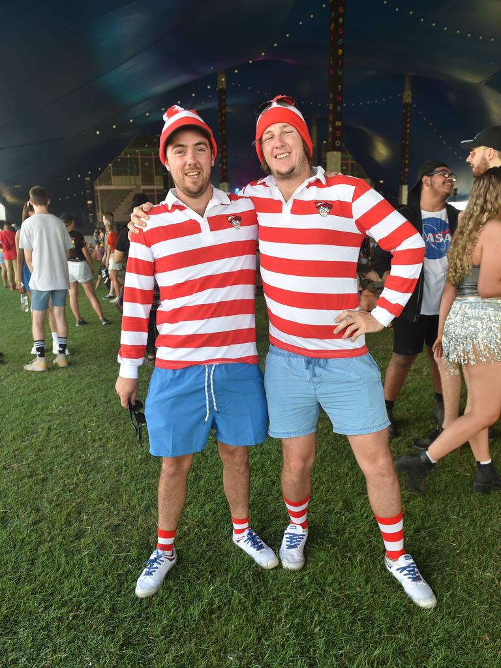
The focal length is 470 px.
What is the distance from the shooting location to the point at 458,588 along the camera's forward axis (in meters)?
2.11

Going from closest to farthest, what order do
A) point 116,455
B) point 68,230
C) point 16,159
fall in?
point 116,455
point 68,230
point 16,159

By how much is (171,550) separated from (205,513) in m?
0.44

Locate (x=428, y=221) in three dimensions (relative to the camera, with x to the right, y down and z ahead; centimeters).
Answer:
(126, -80, 335)

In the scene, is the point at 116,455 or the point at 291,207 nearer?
the point at 291,207

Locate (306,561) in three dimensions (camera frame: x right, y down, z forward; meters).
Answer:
(0.27, 1.11, 2.31)

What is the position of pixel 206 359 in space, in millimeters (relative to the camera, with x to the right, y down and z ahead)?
(-194, 111, 2086)

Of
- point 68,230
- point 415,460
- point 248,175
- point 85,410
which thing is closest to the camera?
point 415,460

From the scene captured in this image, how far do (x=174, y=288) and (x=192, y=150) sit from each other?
0.58m

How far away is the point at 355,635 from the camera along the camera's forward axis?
6.23ft

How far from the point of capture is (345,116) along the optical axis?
2161 centimetres

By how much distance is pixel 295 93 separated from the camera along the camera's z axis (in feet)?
64.1

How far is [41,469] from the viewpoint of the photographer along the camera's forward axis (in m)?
3.26

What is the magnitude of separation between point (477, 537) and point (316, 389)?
122 centimetres

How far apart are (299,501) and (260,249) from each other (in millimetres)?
1222

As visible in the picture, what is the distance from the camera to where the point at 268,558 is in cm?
228

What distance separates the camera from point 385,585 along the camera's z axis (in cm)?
213

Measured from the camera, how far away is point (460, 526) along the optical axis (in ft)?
8.23

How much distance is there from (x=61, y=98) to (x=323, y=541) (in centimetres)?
1189

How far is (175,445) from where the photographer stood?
2.08m

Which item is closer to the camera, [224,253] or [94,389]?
[224,253]

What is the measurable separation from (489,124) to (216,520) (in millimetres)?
16158

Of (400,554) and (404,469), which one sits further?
(404,469)
